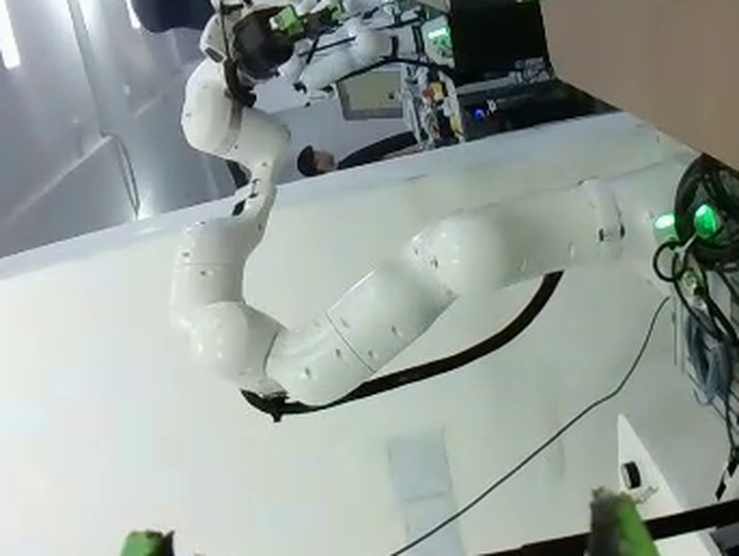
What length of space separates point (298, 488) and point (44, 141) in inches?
75.84

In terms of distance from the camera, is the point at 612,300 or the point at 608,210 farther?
the point at 612,300

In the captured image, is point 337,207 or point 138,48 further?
point 138,48

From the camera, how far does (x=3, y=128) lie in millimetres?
2795

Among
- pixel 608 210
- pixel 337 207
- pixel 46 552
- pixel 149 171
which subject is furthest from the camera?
pixel 149 171

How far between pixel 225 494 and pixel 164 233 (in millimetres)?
839

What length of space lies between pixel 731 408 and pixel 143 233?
5.100ft

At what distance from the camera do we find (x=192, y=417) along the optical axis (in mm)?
2173

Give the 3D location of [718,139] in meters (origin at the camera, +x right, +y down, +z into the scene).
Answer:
(0.309, -0.126, 0.631)

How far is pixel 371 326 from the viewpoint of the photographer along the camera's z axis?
995mm

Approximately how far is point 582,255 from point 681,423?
470 millimetres

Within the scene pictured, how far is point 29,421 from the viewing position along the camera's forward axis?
216.9 centimetres

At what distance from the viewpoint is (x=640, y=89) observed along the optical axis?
78.6 cm

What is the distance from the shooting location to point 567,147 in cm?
180.1

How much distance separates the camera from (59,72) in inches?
133.82

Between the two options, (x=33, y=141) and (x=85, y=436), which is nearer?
(x=85, y=436)

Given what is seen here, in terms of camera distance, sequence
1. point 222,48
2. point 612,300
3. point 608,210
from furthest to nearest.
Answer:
point 612,300, point 222,48, point 608,210

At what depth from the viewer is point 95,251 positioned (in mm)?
2016

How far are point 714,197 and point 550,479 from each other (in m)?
1.608

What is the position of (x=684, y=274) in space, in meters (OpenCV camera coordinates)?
(0.420, -0.007, 0.972)

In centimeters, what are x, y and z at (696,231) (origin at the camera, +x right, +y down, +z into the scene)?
(42.4, -6.3, 93.9)

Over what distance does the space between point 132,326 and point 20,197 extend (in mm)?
1172

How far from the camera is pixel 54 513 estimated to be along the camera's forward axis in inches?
90.52
